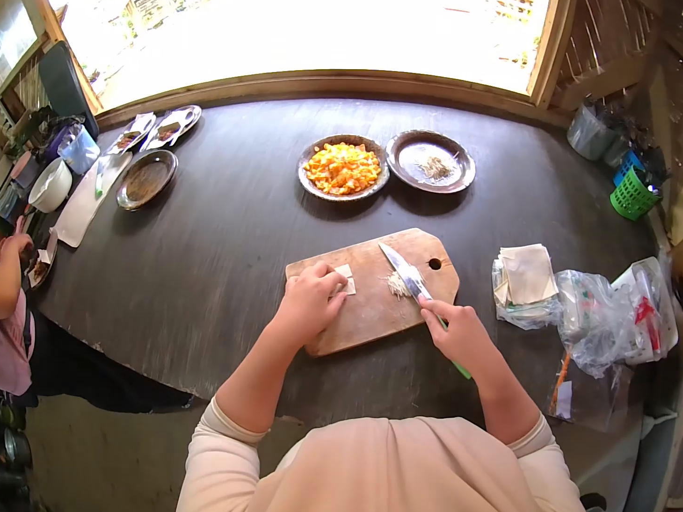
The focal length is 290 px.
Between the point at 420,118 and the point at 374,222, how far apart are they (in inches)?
13.65

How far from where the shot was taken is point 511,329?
41.6cm

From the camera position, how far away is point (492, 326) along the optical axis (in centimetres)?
42.2

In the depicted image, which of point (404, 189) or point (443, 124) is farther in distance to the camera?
point (443, 124)

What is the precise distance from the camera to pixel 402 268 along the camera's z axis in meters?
0.460

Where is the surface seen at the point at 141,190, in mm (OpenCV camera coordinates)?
(-503, -164, 590)

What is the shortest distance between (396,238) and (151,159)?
0.656 m

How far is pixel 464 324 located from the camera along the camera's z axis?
34.8 cm

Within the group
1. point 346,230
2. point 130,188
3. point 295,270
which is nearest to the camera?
point 295,270

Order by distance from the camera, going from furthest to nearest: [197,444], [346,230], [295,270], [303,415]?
[346,230]
[295,270]
[303,415]
[197,444]

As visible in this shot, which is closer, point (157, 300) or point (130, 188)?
point (157, 300)

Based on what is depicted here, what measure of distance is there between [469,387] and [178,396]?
1474mm

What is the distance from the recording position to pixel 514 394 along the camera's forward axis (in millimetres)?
304

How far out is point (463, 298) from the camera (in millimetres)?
444

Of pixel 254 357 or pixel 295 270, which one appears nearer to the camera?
pixel 254 357

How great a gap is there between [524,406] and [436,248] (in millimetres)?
296

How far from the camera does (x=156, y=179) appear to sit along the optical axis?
2.008ft

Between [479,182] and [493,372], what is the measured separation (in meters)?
0.399

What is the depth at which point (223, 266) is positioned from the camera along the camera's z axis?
50.2 cm

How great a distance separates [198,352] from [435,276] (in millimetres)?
415

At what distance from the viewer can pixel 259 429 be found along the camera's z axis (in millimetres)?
335

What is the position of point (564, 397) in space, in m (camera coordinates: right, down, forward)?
(0.389, 0.247, 0.346)

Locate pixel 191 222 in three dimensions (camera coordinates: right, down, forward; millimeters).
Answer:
(-315, -70, 550)
